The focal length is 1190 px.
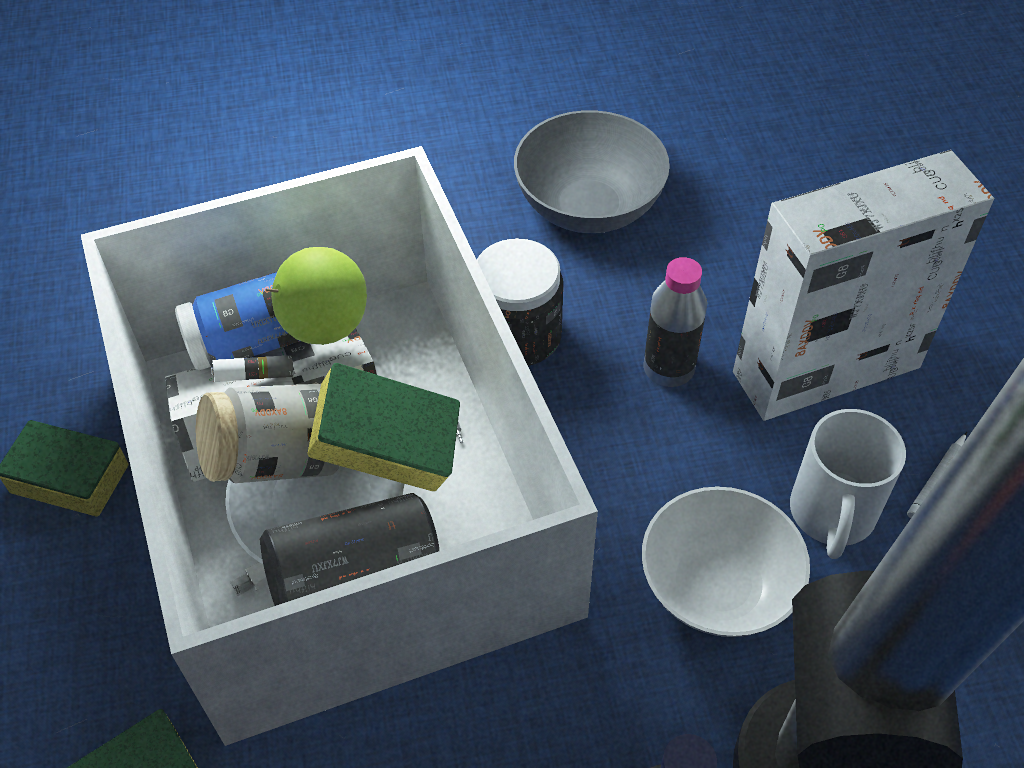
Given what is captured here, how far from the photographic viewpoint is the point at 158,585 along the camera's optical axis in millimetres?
799

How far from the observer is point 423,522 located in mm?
879

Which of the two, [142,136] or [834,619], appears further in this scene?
[142,136]

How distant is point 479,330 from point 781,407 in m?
0.288

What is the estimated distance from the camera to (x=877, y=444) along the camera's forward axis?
98.6 centimetres

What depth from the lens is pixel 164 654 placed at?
0.951 m

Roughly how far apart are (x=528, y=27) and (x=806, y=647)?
92.0 centimetres

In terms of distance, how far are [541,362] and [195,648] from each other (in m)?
0.462

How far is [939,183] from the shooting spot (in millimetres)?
945

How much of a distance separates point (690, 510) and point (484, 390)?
0.211 metres

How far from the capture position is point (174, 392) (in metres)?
1.015

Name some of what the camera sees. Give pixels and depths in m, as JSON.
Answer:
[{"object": "bowl", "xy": [725, 561], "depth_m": 0.991}]

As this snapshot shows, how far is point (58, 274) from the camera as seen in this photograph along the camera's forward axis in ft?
3.924

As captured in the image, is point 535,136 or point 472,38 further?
point 472,38

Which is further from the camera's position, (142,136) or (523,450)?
(142,136)

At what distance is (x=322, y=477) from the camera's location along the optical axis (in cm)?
98.6

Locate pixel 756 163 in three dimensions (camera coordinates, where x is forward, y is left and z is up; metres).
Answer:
(1.281, -0.264, 0.238)

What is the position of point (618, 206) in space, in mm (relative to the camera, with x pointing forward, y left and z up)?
(1239, -111, 185)
